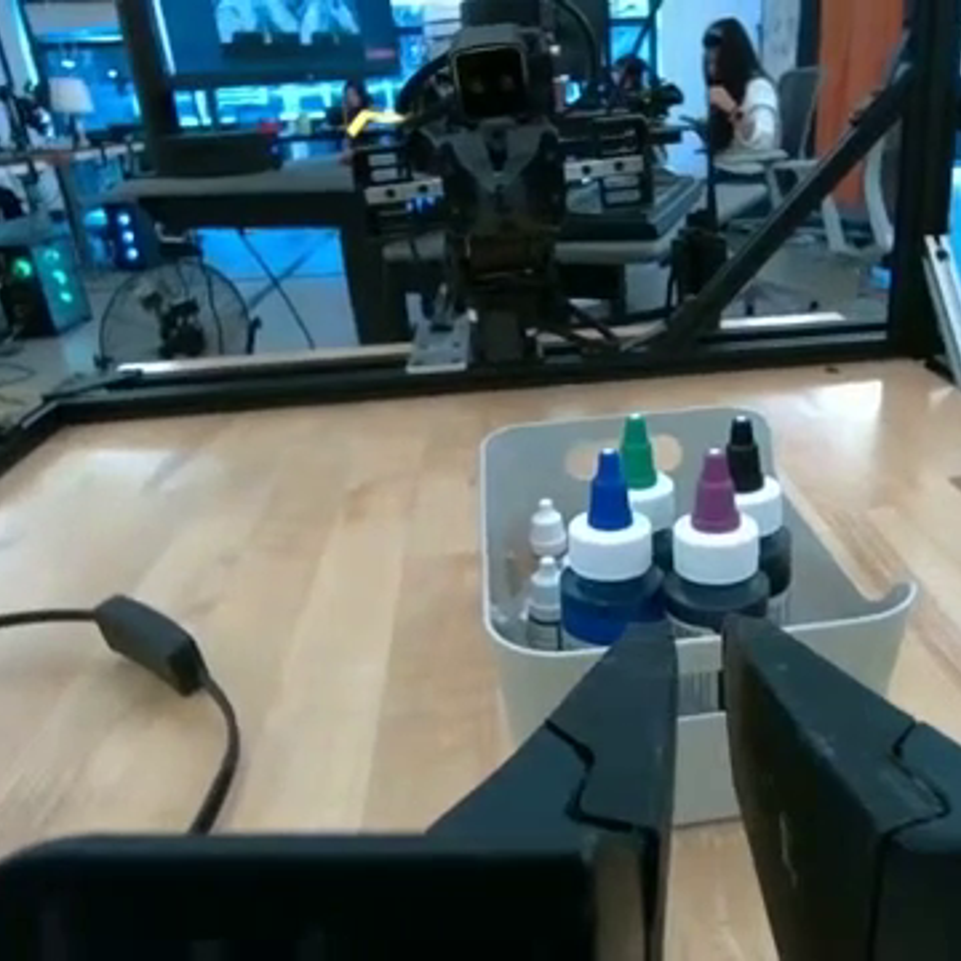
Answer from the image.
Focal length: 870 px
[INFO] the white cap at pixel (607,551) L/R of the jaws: Left.
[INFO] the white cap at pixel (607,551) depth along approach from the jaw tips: 14.8 centimeters.
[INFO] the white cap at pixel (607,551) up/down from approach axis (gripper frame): Down: 5.4 centimeters.
